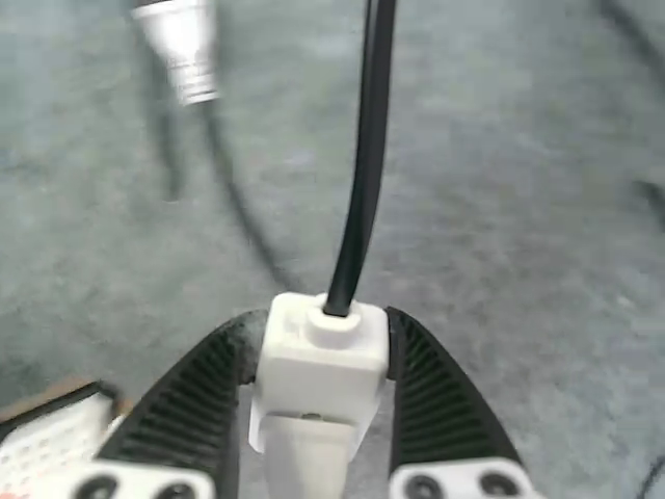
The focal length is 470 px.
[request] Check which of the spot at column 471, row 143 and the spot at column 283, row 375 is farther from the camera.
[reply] the spot at column 471, row 143
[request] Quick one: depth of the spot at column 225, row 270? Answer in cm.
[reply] 22.8 centimeters
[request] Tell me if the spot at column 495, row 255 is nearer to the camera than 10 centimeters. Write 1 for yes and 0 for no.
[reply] 0
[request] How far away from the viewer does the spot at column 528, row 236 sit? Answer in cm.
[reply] 23.8 centimeters
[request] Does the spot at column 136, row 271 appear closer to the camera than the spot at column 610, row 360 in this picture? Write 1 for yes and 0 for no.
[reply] 1
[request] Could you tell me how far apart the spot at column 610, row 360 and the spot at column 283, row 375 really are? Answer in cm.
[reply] 23.0 centimeters
